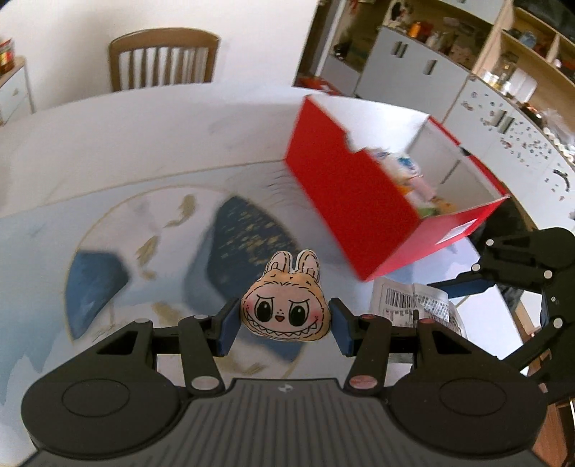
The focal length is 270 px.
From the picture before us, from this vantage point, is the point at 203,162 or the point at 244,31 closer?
the point at 203,162

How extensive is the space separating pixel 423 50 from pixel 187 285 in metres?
2.33

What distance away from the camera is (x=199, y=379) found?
6.2cm

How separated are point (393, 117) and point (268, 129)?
0.685 ft

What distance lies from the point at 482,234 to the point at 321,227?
46.0 centimetres

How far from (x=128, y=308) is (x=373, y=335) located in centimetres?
20.5

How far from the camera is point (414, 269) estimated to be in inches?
12.16

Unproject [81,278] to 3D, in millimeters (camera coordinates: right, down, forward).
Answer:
(-195, 37, 201)

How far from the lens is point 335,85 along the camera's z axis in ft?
8.37

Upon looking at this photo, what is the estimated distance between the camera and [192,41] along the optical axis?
78.2cm

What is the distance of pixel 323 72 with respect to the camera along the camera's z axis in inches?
104.45

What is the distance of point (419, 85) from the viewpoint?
66.33 inches

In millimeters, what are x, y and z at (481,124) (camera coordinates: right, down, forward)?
(1349, -791, 1347)

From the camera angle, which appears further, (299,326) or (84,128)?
(84,128)

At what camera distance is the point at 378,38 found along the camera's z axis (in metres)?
1.83

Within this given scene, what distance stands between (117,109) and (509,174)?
78.55 inches

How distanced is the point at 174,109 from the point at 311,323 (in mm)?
436

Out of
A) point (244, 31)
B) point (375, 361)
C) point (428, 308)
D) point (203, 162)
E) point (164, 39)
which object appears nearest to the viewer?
point (375, 361)

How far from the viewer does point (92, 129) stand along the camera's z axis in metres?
0.33

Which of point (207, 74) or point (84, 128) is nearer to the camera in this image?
point (84, 128)

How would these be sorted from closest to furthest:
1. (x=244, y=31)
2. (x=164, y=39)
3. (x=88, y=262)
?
(x=88, y=262)
(x=164, y=39)
(x=244, y=31)

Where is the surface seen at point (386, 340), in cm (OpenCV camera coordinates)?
(3.4, 3.4, 8.1)

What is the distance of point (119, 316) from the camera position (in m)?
0.19
